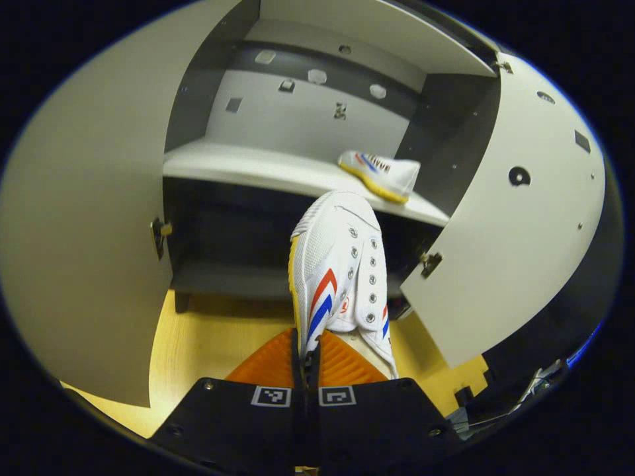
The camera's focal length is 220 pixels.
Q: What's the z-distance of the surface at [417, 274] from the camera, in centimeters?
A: 39.5 centimeters
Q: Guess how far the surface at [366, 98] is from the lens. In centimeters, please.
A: 40.2 centimeters
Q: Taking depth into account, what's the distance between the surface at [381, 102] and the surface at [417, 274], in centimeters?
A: 47.4 centimeters
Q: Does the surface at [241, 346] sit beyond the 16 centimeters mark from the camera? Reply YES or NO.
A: YES
